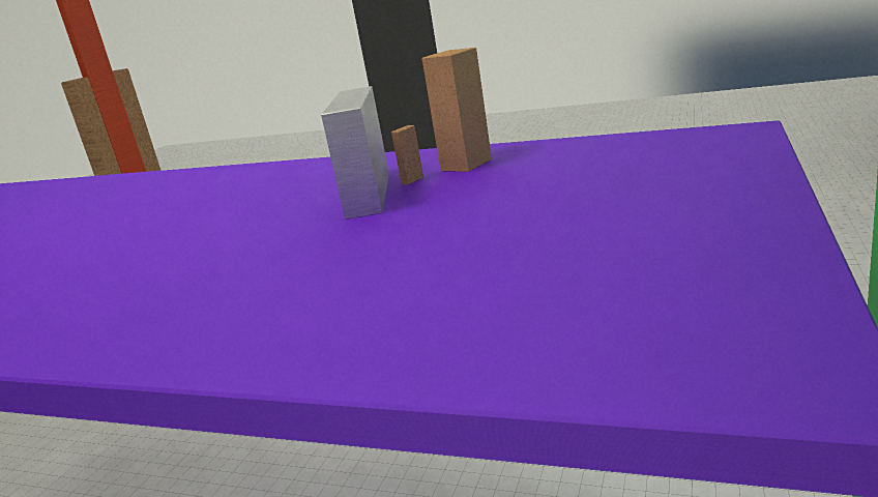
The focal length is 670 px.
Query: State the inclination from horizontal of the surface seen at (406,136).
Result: 89°
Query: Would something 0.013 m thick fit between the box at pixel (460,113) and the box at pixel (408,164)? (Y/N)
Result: Y
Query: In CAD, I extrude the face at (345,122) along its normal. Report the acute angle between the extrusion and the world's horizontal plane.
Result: 0°
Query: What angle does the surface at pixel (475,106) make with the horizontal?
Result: 90°
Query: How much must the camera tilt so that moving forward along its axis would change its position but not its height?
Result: 21°
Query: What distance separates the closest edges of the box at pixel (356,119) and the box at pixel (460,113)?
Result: 0.061 m
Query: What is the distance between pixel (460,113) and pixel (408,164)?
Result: 0.078 m
